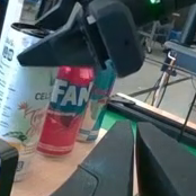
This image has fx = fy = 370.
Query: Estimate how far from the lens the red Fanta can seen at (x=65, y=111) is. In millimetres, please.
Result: 421 mm
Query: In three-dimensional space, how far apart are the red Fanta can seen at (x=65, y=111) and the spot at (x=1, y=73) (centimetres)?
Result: 10 cm
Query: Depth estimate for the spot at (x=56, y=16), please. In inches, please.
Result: 15 in
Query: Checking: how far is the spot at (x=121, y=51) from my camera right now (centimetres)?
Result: 29 cm
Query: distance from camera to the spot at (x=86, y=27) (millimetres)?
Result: 303 mm
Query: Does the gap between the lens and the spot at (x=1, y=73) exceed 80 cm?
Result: No
